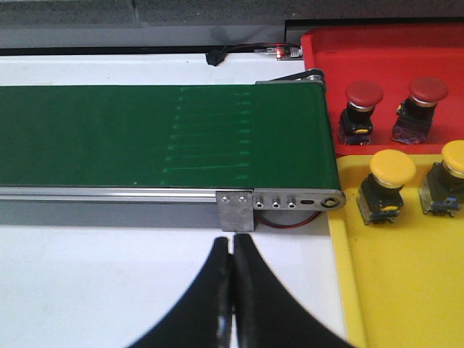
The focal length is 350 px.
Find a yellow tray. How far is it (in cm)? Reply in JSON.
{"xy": [400, 268], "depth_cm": 32.5}
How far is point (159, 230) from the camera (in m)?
0.375
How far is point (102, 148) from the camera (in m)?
0.359
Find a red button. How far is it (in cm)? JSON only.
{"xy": [363, 93], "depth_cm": 37.1}
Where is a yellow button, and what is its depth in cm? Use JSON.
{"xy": [392, 166], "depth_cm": 30.7}
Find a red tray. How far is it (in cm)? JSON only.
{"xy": [388, 54], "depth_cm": 53.8}
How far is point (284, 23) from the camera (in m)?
0.534
